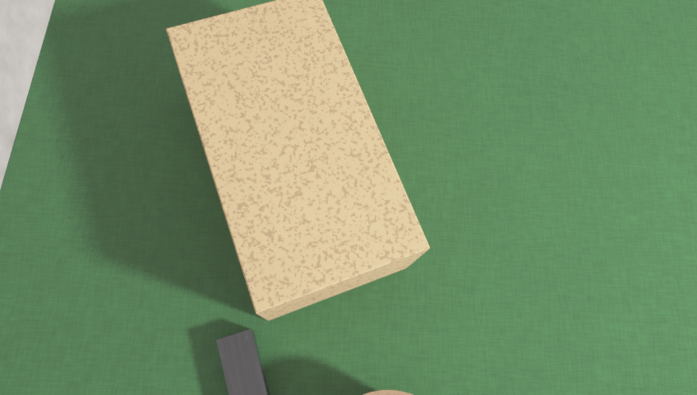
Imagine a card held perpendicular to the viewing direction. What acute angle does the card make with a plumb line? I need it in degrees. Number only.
72
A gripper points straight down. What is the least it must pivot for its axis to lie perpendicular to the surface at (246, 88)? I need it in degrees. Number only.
0
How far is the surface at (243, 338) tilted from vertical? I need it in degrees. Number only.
90
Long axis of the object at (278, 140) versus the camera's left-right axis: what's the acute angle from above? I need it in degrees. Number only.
69
